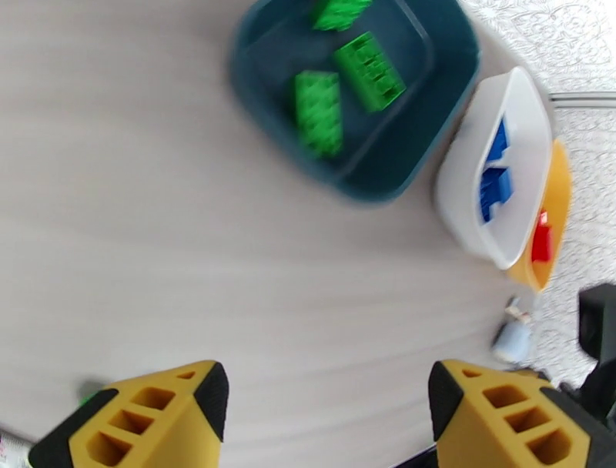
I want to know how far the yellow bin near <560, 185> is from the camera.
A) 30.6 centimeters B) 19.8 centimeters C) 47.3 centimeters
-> C
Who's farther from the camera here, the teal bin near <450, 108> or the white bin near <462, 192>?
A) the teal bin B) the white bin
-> B
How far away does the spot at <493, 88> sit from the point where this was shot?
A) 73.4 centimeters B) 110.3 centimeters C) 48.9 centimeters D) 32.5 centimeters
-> D
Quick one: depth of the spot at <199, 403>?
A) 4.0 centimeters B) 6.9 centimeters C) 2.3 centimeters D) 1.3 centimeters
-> B
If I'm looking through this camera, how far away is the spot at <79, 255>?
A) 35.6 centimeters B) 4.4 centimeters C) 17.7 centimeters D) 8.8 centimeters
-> C
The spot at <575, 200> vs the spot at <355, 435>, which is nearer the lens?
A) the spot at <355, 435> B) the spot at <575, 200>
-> A
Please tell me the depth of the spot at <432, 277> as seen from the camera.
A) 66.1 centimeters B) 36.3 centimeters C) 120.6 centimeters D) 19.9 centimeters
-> B
